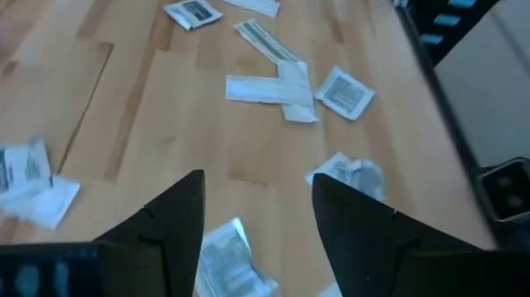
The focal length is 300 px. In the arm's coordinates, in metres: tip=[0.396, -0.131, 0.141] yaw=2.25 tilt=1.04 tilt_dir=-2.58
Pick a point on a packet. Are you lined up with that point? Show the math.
Packet: at (231, 259)
Where the gripper would land if lowered straight down: (215, 273)
Error right in the picture ≈ 0.011 m
Error up in the picture ≈ 0.010 m
Picture right, in the arm's axes = (cos(yaw), sin(yaw)) = (cos(2.25), sin(2.25)) = (-0.628, 0.778)
Picture up, in the arm's axes = (-sin(yaw), cos(yaw)) = (-0.778, -0.628)
Move = error right × picture right + error up × picture up = 0.011 × (-0.628, 0.778) + 0.010 × (-0.778, -0.628) = (-0.015, 0.002) m
Target = tip + move = (0.396, -0.131) + (-0.015, 0.002) = (0.381, -0.129) m
Length of the move = √((-0.015)² + 0.002²) = 0.015 m
Lined up (within 0.02 m)? 0.015 < 0.02, so yes
